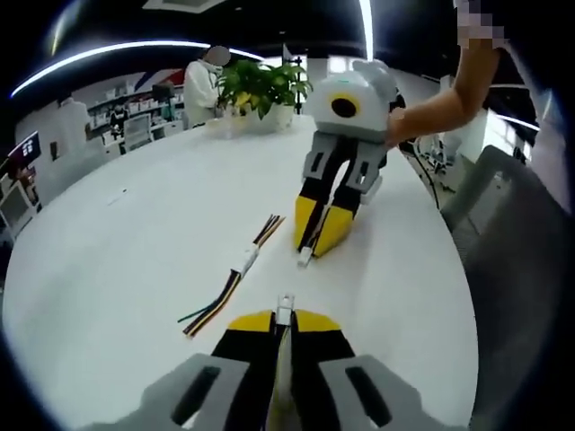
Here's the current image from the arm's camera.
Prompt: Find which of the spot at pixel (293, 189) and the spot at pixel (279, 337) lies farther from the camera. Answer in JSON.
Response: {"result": "spot at pixel (293, 189)"}

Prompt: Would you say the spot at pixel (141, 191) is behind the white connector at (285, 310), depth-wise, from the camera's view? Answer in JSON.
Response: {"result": true}

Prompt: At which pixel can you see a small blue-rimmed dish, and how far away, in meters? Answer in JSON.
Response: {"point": null, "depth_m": null}

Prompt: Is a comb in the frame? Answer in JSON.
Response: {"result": false}

